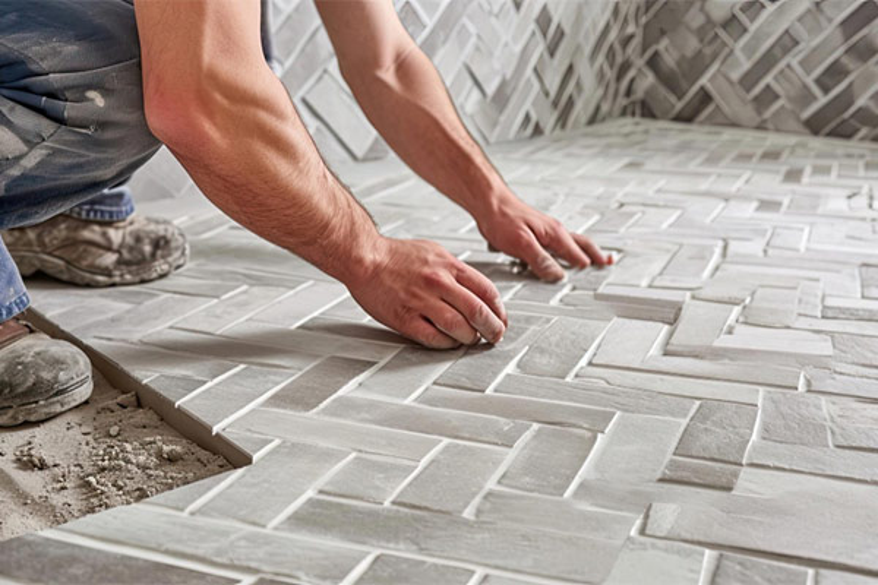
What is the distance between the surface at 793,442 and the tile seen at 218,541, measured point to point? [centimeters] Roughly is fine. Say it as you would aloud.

fifty-eight centimetres

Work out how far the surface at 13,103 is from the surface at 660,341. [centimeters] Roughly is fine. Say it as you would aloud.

seventy-eight centimetres

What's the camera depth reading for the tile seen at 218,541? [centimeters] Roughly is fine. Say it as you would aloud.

one hundred thirty-two centimetres

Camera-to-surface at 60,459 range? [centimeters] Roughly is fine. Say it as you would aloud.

one hundred fifty-four centimetres

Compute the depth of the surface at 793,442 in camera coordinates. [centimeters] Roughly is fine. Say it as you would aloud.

one hundred forty-eight centimetres

